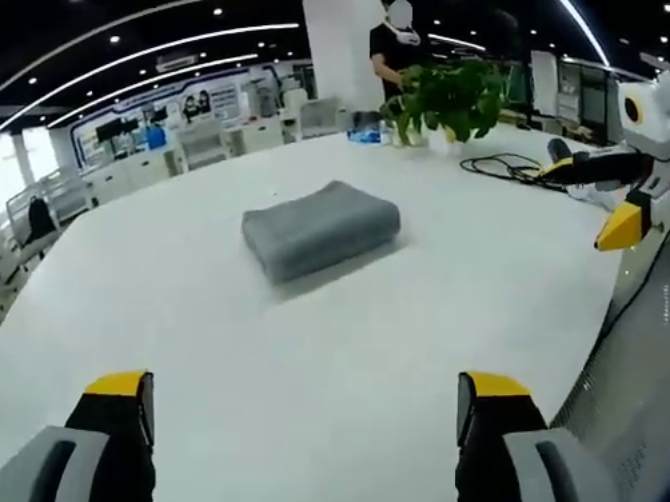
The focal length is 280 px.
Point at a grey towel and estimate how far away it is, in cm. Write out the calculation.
Pixel: (320, 228)
Edges: (253, 252), (391, 203)
Apparent size = sqrt((391 - 253)**2 + (252 - 203)**2) = 146 px
Physical size ~ 19.1 cm
Depth = focal length * physical size / apparent size = 280 * 19.1 / 146 = 36.6 cm
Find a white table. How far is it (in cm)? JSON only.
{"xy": [299, 365], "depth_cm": 22.6}
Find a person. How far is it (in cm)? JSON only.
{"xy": [394, 48], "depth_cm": 140.0}
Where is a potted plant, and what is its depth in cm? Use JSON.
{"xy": [443, 96], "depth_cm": 62.8}
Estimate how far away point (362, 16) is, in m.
2.352
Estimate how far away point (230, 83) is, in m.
5.295
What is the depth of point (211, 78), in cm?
515.3
